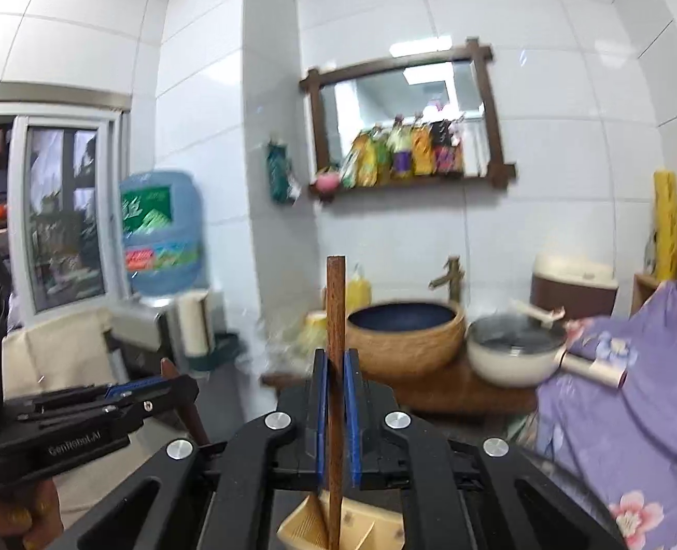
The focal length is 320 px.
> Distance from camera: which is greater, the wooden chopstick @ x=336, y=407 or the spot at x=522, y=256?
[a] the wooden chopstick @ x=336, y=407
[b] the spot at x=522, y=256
[b]
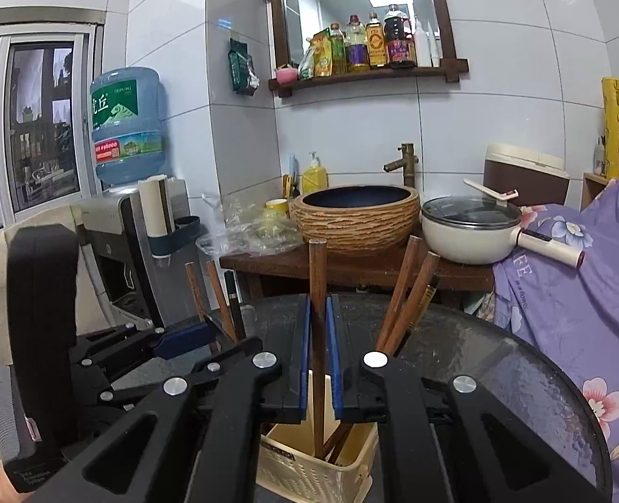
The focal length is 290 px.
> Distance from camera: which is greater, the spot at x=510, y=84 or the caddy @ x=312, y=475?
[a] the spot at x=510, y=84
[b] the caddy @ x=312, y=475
[a]
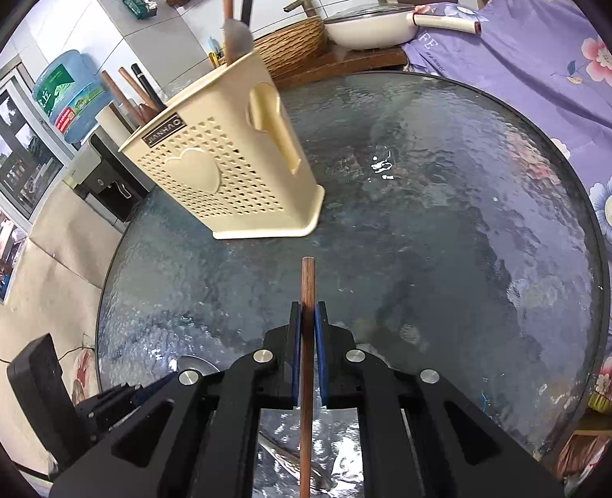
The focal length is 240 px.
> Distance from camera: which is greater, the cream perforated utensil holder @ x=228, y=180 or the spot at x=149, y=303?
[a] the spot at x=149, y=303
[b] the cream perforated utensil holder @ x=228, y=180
[a]
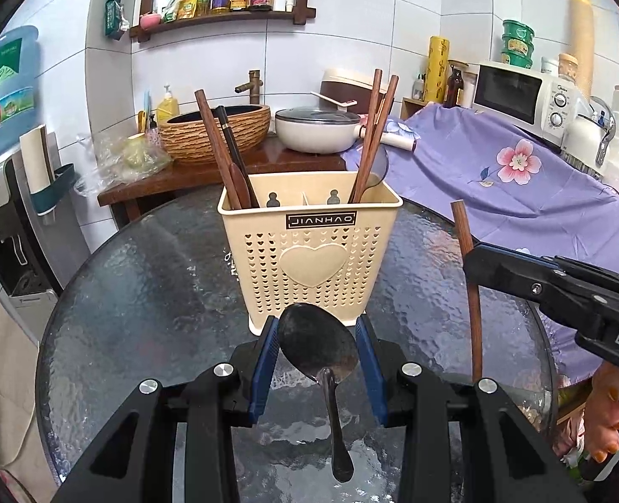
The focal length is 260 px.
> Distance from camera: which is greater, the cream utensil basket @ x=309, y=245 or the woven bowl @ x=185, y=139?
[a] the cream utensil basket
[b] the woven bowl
[b]
